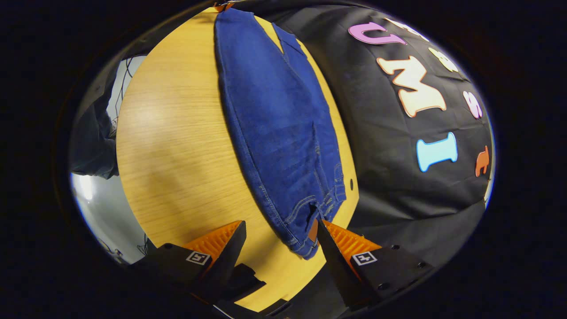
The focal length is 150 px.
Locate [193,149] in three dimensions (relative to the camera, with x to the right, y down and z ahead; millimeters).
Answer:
(-86, -14, 115)

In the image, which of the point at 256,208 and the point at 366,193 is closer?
the point at 256,208

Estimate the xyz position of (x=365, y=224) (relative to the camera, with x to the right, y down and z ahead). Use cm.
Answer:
(55.1, 47.7, 76.3)

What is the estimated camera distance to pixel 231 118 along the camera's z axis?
0.147 metres

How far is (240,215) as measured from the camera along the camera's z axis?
145 mm

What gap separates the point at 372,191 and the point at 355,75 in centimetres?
73.5

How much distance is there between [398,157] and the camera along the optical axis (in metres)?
0.549

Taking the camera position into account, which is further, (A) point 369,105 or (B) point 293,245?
(A) point 369,105

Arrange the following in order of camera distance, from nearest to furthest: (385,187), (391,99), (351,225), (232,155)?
(232,155)
(391,99)
(385,187)
(351,225)

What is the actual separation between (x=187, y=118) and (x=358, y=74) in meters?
0.752

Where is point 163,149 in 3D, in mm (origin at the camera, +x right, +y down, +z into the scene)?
(-106, -13, 90)

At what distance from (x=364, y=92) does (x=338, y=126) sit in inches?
10.60

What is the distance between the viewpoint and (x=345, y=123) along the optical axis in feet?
2.231

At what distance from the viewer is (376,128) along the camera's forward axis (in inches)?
23.05

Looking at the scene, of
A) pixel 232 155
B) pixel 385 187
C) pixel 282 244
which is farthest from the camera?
pixel 385 187

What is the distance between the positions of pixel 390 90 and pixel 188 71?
765mm

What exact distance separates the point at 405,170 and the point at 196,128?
0.844 metres

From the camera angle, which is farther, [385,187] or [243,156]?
[385,187]

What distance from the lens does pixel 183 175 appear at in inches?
4.08

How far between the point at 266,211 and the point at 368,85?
29.20 inches

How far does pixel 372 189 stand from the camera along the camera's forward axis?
2.315ft

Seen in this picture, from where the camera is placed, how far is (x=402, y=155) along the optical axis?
533 millimetres

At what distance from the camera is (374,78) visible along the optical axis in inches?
18.05
